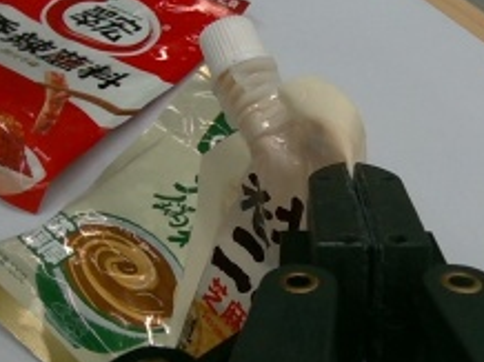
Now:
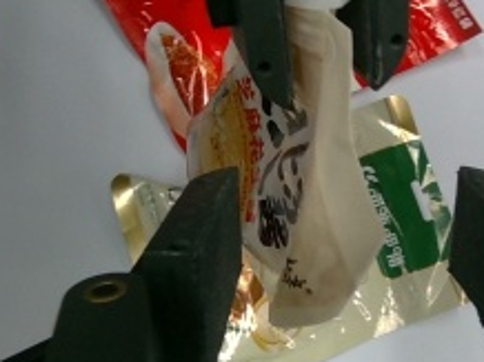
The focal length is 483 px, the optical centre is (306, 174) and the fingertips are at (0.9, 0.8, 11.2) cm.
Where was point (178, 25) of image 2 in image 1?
out of view
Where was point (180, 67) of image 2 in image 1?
out of view
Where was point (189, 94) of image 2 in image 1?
out of view
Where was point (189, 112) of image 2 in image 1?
[15, 169]
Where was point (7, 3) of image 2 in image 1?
out of view
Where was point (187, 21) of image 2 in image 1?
out of view
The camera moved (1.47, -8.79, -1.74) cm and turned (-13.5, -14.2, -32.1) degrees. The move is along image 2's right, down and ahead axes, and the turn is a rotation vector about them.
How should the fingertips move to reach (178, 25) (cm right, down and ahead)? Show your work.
Same point in image 1: out of view, so can't triangulate
Depth ≈ 27.7 cm
Right of the camera = (x - centre x) × depth / focal length = (178 - 306) × 27.7 / 483 = -7.3 cm
Down from the camera = (y - centre y) × depth / focal length = (25 - 174) × 27.7 / 483 = -8.5 cm
Offset = (right, down, depth) - fingertips = (-7.3, -8.5, 27.7) - (0.9, 0.8, 11.2) = (-8.2, -9.3, 16.5) cm
Between the fingers? no
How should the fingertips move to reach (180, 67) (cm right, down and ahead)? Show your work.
Same point in image 1: out of view, so can't triangulate
Depth ≈ 27.4 cm
Right of the camera = (x - centre x) × depth / focal length = (180 - 306) × 27.4 / 483 = -7.1 cm
Down from the camera = (y - centre y) × depth / focal length = (67 - 174) × 27.4 / 483 = -6.1 cm
Offset = (right, down, depth) - fingertips = (-7.1, -6.1, 27.4) - (0.9, 0.8, 11.2) = (-8.0, -6.9, 16.2) cm
Between the fingers? no
